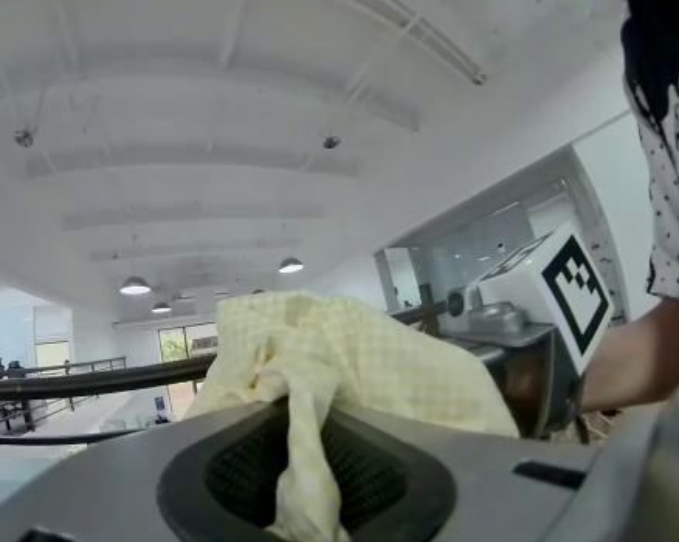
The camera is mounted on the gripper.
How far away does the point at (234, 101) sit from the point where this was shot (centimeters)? About 249.2 cm from the camera.
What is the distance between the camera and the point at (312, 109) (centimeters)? It's 301.9 cm away.
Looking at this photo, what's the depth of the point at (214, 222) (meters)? The camera is 4.843 m from the point at (214, 222).
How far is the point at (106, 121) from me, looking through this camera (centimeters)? The depth is 183.2 cm.
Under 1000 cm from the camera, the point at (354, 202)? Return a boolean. true
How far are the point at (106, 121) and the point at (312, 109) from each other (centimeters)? That's roughly 282.6 cm.
